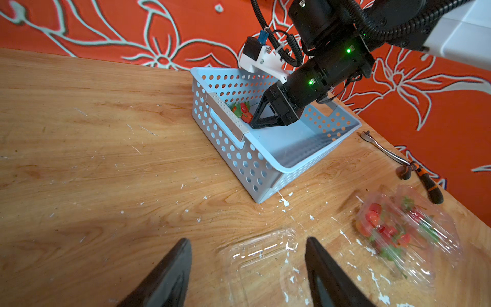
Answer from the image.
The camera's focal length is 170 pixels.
Q: For alignment with the blue basket near (268, 155), would you move the gripper left or right?
A: right
Q: Is the blue basket near (268, 155) beyond where the jaws end up after a 23 cm advance along their pointing direction? (yes/no)
A: no
